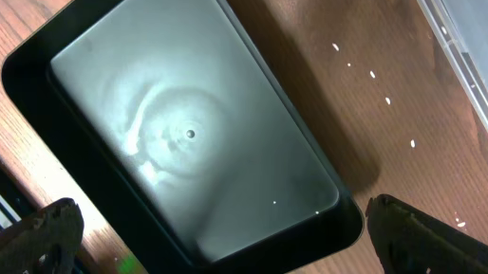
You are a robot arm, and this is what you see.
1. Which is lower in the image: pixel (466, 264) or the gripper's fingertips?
pixel (466, 264)
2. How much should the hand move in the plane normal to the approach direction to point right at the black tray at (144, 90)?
6.7 centimetres to the left, 3.6 centimetres down
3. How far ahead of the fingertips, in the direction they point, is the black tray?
17.7 centimetres
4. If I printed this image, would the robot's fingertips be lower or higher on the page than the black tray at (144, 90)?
lower
